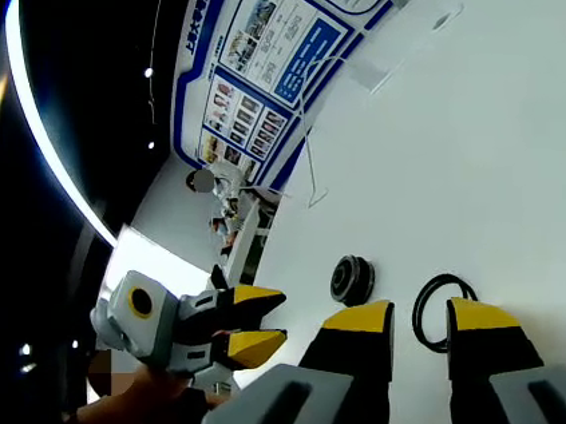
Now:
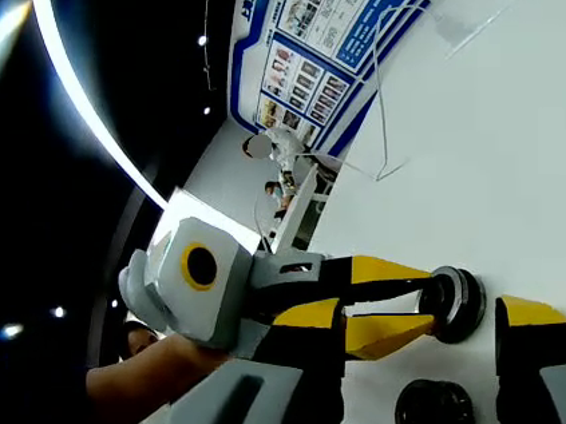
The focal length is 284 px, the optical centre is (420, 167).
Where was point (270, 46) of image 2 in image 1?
[212, 80]
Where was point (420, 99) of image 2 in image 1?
[343, 136]
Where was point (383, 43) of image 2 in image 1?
[318, 79]
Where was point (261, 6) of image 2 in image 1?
[205, 39]
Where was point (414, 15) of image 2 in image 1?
[348, 50]
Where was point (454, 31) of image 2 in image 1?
[369, 76]
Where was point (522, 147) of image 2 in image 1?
[400, 171]
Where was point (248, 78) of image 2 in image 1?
[190, 112]
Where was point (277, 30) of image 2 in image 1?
[219, 64]
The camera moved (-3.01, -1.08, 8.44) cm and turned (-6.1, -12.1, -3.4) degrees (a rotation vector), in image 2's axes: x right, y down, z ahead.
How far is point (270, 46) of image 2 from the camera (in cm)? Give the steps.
In image 1: (212, 80)
Lens distortion: too large to triangulate
Depth: about 259.7 cm
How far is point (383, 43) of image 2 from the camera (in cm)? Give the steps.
In image 1: (318, 79)
Lens distortion: too large to triangulate
Depth: about 240.2 cm
